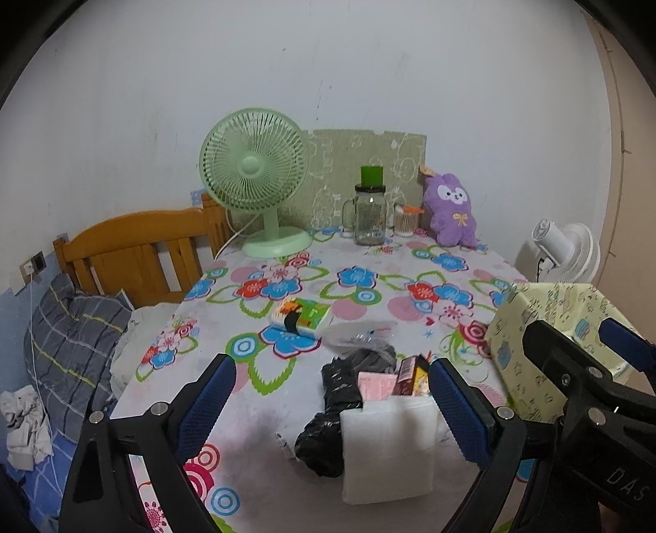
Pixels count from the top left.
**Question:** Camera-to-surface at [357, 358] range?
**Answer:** 251 mm

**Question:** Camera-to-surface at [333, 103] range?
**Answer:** 535 mm

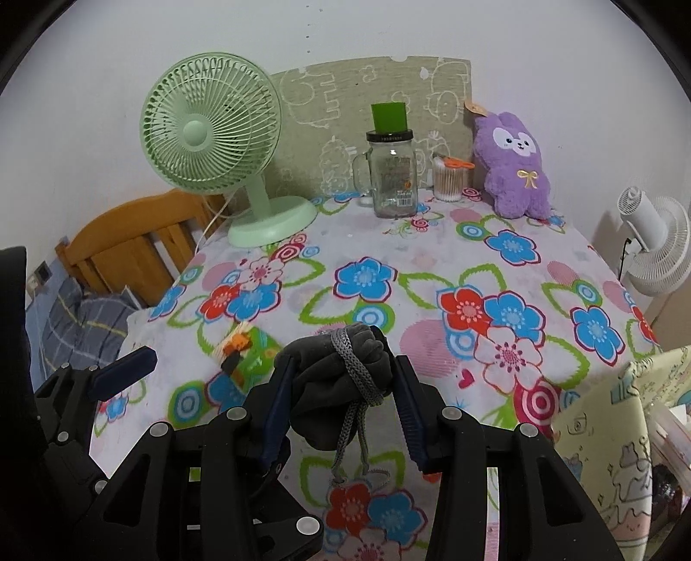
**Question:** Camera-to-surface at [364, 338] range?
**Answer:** 113 mm

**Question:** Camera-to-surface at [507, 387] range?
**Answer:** 181 mm

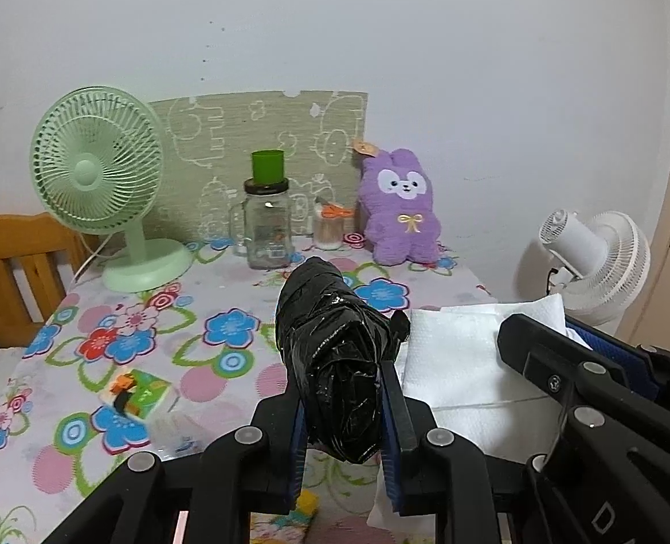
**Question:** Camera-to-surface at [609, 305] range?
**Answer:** 574 mm

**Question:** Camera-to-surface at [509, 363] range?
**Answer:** 112 mm

